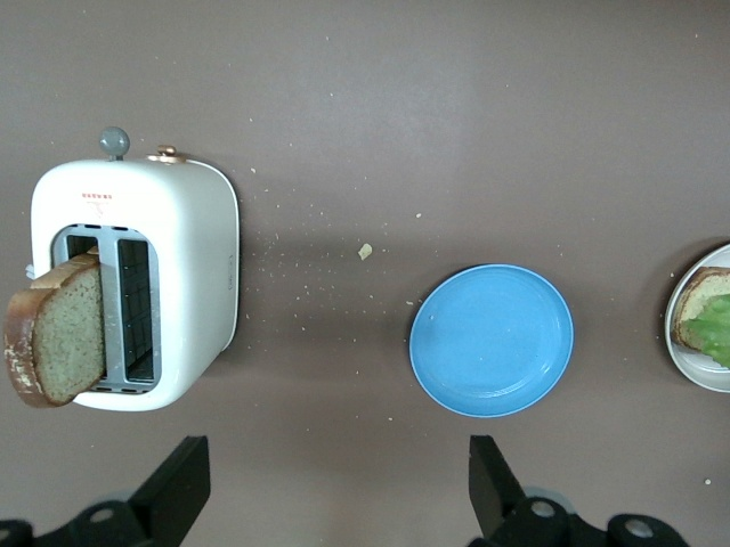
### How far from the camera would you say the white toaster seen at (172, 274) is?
36.4 centimetres.

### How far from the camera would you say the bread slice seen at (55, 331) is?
32.5 centimetres.

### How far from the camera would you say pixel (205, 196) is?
41.3 centimetres.

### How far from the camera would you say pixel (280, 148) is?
49.3 centimetres.

